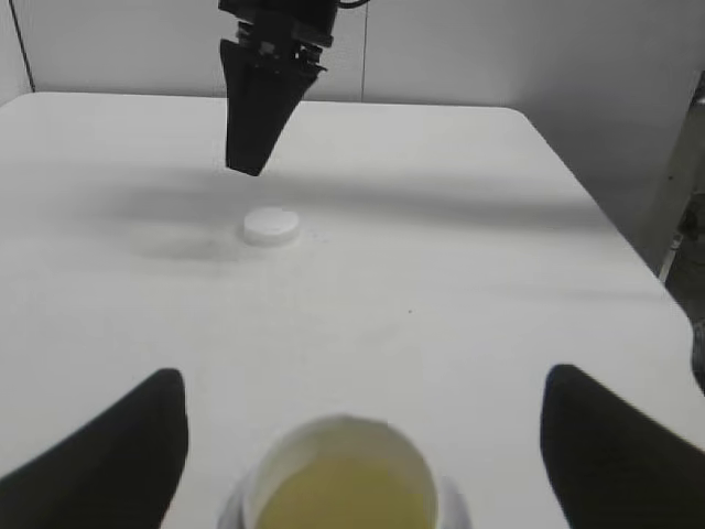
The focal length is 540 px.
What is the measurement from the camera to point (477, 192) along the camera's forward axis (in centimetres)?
49.8

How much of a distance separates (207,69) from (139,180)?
0.31 metres

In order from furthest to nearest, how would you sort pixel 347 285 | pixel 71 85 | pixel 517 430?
pixel 71 85 > pixel 347 285 > pixel 517 430

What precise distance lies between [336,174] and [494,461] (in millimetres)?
324

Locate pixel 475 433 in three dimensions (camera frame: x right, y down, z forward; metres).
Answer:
(0.060, 0.092, 0.267)

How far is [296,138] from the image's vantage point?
1.934 ft

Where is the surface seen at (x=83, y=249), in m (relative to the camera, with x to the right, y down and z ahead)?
(-0.196, 0.002, 0.397)

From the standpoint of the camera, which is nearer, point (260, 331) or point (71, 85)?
point (260, 331)

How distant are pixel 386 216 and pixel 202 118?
301 mm

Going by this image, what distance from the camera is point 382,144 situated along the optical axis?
0.58 metres

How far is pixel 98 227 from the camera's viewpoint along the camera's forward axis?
1.392 feet

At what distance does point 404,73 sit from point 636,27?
0.29 metres

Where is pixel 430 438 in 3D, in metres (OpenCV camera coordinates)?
(0.038, 0.093, 0.263)

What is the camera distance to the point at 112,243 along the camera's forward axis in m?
0.41

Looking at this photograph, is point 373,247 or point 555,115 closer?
point 373,247

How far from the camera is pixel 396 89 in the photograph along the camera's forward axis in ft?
2.41

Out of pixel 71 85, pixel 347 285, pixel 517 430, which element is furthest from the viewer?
pixel 71 85

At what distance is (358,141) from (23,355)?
38.6 centimetres

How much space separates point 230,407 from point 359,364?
0.07 metres

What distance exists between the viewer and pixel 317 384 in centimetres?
29.3

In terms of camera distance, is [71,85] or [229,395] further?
[71,85]

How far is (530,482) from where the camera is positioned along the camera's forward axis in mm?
245

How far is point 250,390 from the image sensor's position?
0.943 ft
